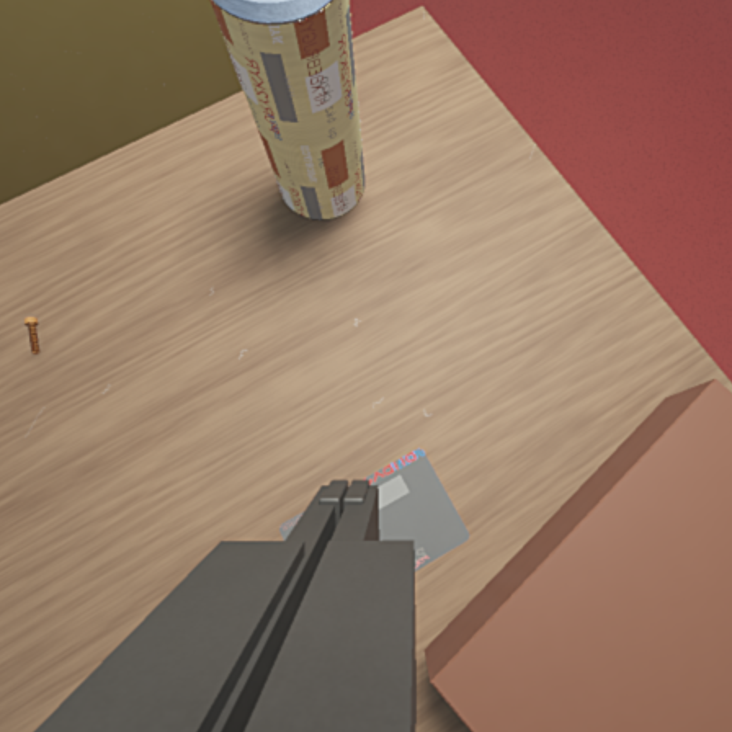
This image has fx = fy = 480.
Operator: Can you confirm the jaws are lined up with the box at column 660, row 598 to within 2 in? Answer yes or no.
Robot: No
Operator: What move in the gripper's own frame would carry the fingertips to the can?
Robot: Left 1.2 in / up 6.3 in / forward 2.6 in
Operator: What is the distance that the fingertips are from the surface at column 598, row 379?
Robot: 7.4 in
